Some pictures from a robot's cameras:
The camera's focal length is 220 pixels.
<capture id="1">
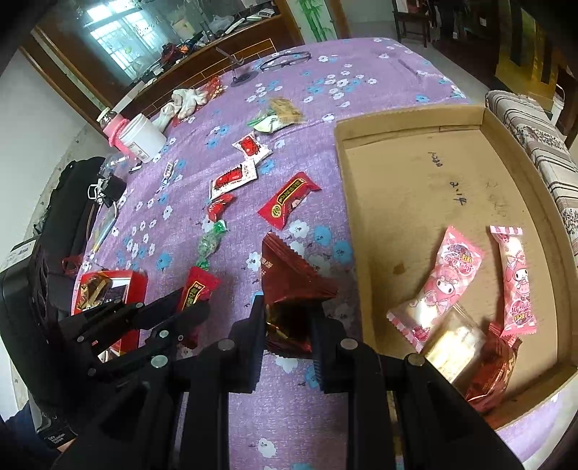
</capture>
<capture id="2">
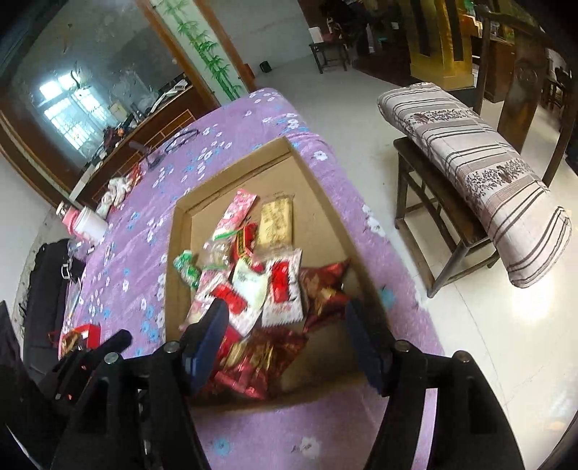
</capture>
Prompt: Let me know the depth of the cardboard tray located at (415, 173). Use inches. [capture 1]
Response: approximately 7.6 in

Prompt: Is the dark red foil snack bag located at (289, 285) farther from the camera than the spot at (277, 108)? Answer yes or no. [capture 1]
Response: no

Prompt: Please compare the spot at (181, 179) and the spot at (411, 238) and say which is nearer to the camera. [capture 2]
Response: the spot at (181, 179)

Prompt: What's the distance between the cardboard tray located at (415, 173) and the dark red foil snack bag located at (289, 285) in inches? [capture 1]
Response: approximately 7.1 in

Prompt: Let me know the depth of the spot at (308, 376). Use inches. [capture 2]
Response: approximately 6.3 in

